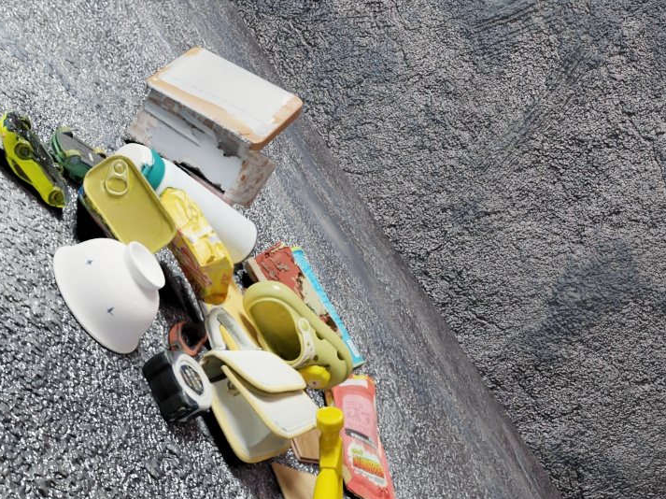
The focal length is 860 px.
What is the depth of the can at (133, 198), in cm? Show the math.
Opposite edges: (95, 165), (157, 252)
Physical span across the view: about 10.8 cm
Apparent span = sqrt((157 - 95)^2 + (252 - 165)^2) = 107 px
Distance = focal length * physical span / apparent span = 860 * 10.8 / 107 = 86.8 cm
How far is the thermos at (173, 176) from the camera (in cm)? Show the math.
Opposite edges: (128, 143), (252, 252)
Physical span across the view: about 20.6 cm
Apparent span = sqrt((252 - 128)^2 + (252 - 143)^2) = 165 px
Distance = focal length * physical span / apparent span = 860 * 20.6 / 165 = 107.4 cm
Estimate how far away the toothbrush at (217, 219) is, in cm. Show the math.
Opposite edges: (183, 171), (242, 260)
Physical span across the view: about 15.7 cm
Apparent span = sqrt((242 - 183)^2 + (260 - 171)^2) = 107 px
Distance = focal length * physical span / apparent span = 860 * 15.7 / 107 = 126.2 cm
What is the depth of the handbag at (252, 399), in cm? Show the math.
Opposite edges: (210, 408), (318, 408)
Physical span across the view: about 11.7 cm
Apparent span = 318 - 210 = 108 px
Distance = focal length * physical span / apparent span = 860 * 11.7 / 108 = 93.2 cm
